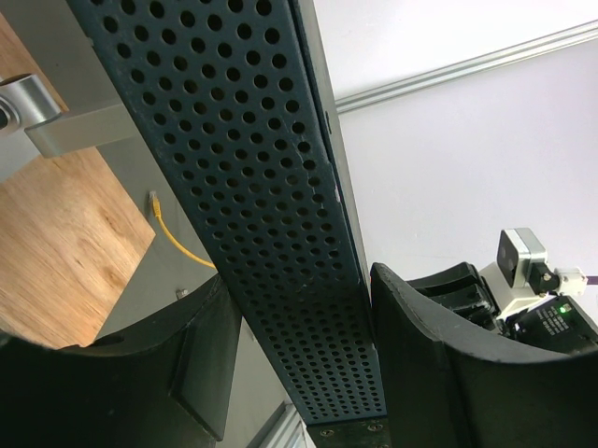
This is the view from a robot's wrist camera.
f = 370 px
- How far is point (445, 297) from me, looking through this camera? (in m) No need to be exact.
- 0.33 metres.
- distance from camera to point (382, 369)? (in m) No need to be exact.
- 0.12 metres.
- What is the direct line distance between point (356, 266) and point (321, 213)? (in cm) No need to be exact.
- 2 centimetres.
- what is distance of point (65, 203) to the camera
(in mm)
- 382 millimetres.
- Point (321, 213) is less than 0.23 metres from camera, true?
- Yep.
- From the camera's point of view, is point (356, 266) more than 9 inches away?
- Nope.
